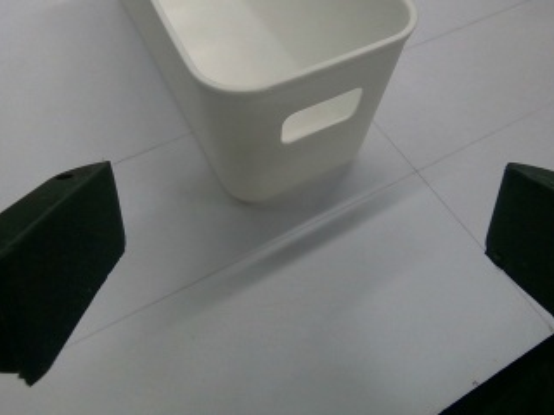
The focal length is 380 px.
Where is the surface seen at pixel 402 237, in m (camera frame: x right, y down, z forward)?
(0.070, 0.017, 0.208)

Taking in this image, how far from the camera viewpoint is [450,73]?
0.269m

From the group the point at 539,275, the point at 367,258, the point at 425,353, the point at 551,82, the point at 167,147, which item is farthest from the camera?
the point at 551,82

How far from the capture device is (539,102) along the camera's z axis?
0.838ft

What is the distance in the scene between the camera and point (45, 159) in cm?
23.2

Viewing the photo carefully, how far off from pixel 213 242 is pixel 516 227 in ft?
0.501

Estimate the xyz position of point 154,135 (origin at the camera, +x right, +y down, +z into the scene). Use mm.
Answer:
(-78, -46, 242)

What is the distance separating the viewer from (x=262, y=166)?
181 mm

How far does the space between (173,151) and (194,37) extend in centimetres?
10.6

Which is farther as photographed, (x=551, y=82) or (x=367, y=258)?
(x=551, y=82)

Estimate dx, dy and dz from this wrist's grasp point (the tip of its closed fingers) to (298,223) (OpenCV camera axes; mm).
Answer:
(6, 14, 104)

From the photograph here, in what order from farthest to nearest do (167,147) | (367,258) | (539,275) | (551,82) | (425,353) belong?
(551,82) > (167,147) > (367,258) > (425,353) > (539,275)

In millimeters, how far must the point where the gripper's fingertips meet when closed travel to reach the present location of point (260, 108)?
49

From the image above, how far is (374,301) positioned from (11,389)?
0.576 feet

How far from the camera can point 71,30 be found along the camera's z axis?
0.957 feet

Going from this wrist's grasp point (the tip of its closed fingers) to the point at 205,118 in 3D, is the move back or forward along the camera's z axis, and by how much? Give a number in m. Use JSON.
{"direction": "forward", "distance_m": 0.052}

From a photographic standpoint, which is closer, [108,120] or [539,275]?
[539,275]

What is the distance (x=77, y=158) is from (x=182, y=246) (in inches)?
3.68

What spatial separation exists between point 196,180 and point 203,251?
0.046 m

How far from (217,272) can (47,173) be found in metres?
0.124

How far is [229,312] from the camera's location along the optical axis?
188 mm

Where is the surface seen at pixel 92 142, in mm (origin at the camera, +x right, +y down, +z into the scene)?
(-117, -41, 239)

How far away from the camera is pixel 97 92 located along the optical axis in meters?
0.260

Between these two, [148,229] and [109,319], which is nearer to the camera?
[109,319]

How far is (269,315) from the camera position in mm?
187

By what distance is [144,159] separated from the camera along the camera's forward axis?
0.233 metres

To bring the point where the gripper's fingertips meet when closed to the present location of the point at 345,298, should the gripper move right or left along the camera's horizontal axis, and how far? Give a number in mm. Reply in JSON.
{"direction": "right", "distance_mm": 29}
